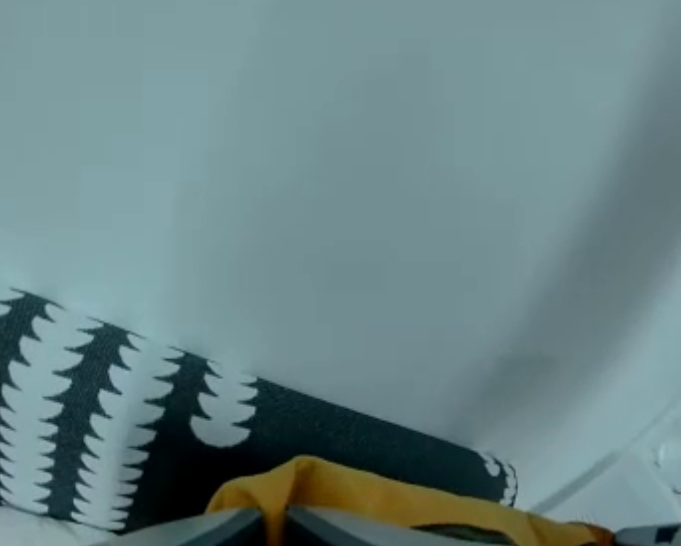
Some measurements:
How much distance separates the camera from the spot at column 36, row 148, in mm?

127 mm.

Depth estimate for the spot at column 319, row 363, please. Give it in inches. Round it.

10 in.

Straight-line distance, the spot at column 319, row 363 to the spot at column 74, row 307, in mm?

201 mm.

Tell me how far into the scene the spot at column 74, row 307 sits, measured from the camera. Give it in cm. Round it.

17 cm.

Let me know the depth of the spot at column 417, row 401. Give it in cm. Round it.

30 cm.

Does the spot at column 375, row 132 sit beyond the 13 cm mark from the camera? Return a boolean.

True

